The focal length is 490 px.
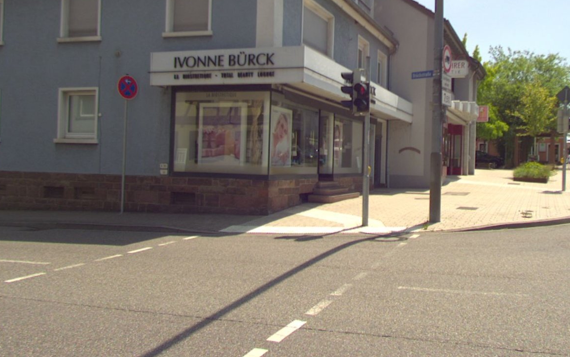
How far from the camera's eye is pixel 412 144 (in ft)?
66.0

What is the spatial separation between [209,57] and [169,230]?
4.06 meters

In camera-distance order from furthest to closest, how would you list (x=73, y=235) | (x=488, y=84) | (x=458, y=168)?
(x=488, y=84) → (x=458, y=168) → (x=73, y=235)

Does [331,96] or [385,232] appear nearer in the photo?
[385,232]

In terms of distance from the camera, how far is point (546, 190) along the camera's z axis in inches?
738

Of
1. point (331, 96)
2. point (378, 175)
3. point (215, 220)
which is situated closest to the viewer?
point (215, 220)

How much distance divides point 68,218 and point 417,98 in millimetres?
13735

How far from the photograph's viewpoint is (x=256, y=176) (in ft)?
39.5

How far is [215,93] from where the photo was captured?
12.4 meters

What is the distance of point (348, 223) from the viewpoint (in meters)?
10.7

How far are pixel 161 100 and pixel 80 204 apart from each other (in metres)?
3.56

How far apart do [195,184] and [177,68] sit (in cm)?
279

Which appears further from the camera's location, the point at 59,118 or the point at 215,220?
the point at 59,118

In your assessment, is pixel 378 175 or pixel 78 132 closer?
pixel 78 132

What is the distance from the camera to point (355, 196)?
1519cm

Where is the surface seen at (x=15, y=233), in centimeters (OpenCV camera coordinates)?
(-548, 108, 1065)

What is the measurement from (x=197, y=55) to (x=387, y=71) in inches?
428

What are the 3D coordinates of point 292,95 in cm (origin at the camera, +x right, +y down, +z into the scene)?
(19, -203, 1228)

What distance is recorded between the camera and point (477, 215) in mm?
11380

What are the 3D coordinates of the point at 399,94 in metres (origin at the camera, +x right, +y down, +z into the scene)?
(4.86, -3.44, 20.32)

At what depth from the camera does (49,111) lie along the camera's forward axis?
14.1 metres

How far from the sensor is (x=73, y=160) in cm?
1386

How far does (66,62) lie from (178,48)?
3.51 metres
